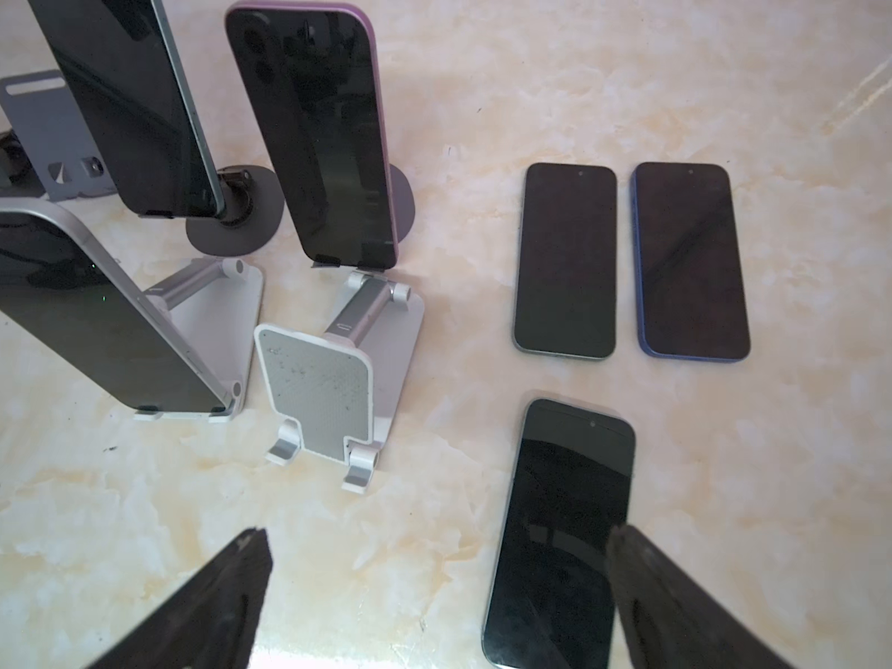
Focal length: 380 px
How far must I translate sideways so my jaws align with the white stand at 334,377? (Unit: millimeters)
left by 50 mm
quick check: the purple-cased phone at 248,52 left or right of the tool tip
left
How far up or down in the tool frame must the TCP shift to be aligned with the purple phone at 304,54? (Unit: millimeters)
up by 119 mm
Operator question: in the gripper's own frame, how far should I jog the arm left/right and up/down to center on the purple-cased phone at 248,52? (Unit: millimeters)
left by 88 mm and up by 121 mm
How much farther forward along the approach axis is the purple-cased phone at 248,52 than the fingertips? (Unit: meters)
approx. 0.157 m
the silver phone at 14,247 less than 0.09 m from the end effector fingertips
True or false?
false
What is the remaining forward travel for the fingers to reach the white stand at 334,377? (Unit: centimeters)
approx. 10.1 cm
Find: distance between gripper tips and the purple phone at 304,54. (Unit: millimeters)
approx. 204 mm
